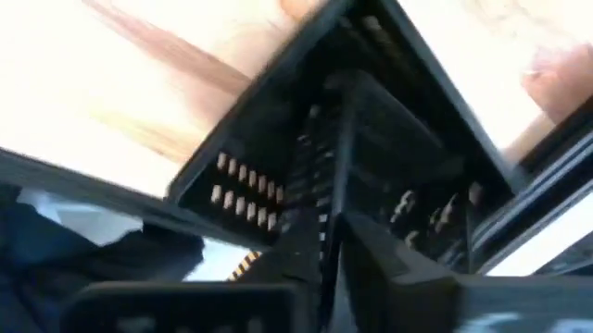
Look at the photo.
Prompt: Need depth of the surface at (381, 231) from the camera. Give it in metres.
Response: I'd say 0.082 metres.

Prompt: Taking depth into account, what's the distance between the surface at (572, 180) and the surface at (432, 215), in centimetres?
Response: Estimated: 12.1 centimetres.

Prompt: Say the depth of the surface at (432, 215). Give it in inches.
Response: I'd estimate 8.8 inches.

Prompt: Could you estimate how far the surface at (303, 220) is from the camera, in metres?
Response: 0.090 metres.

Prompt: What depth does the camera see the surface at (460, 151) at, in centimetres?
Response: Roughly 20.6 centimetres.

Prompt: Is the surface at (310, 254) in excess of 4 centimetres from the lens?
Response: Yes

